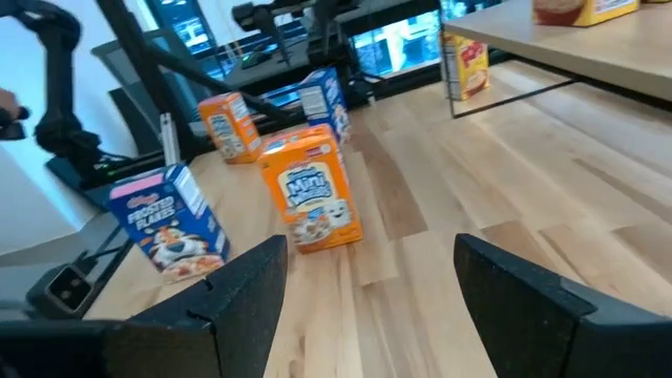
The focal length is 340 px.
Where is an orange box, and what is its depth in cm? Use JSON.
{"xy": [299, 161], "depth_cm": 31.5}
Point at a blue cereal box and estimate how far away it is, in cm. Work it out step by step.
Position in the image: (160, 208)
Edge pixels: (136, 242), (206, 203)
Size in pixels = √((206 − 136)² + (242 − 203)²) = 80 px
True size ≈ 8.2 cm
Depth = focal length × true size ÷ size in pixels = 340 × 8.2 ÷ 80 = 34.8 cm
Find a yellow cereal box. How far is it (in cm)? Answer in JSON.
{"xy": [465, 51], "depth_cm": 55.6}
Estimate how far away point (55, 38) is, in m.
0.705
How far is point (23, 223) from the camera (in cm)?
266.2
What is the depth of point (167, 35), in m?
1.583
